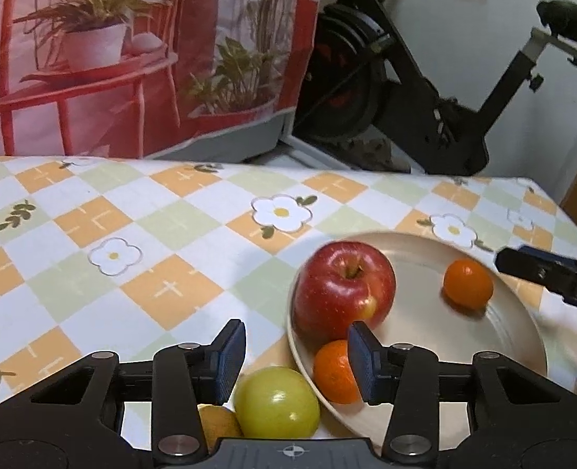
dist the orange at column 468, row 283 to the exercise bike at column 434, row 91?
Approximately 821 mm.
what depth is the red apple at column 343, row 289 at
Approximately 220 mm.
What's the distance between the yellow fruit at column 219, row 426 and the printed backdrop at column 92, row 18?
Approximately 744 mm.
